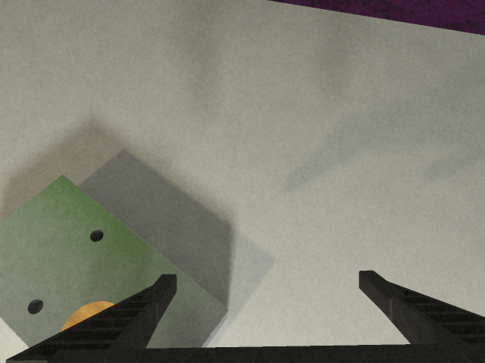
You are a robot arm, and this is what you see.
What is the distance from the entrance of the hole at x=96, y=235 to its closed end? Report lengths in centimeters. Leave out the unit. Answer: 1.4
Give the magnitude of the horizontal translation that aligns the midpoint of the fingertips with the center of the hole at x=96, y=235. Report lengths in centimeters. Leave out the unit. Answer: 11.4
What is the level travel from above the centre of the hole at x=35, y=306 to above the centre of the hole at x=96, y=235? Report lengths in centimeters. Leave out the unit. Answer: 5.2
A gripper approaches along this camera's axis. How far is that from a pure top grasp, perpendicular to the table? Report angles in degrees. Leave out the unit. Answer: 31
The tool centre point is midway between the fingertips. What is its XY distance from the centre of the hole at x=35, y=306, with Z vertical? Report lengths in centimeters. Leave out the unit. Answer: 13.2
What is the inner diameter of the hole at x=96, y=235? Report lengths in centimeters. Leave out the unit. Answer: 0.9
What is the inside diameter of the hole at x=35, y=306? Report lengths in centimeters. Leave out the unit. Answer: 0.9
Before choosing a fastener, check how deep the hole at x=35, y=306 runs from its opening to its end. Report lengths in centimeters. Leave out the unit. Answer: 0.9
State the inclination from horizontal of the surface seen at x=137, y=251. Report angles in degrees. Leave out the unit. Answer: 0
